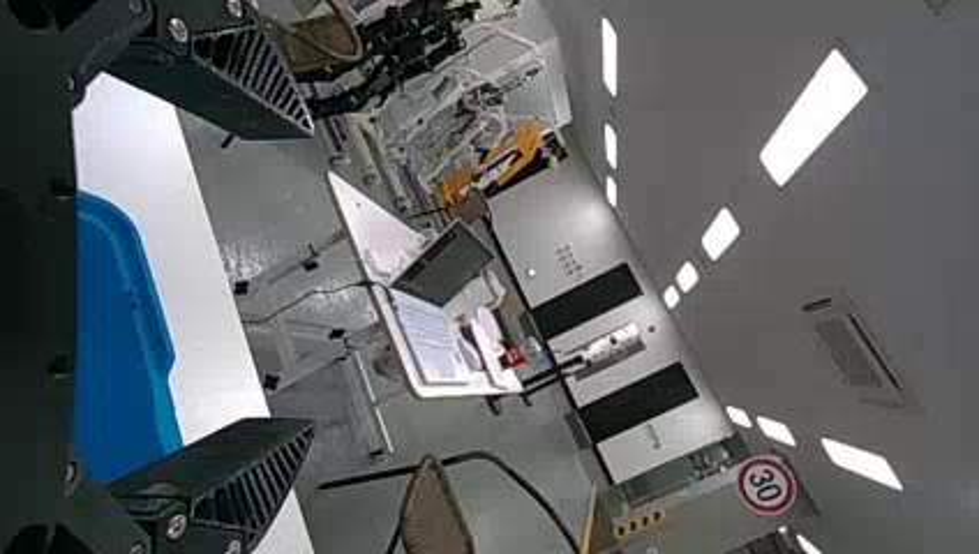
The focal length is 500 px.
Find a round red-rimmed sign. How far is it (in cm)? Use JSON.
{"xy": [765, 478], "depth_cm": 418.3}
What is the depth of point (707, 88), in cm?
395.0
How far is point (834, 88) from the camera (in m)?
2.440
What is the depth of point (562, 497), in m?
5.639
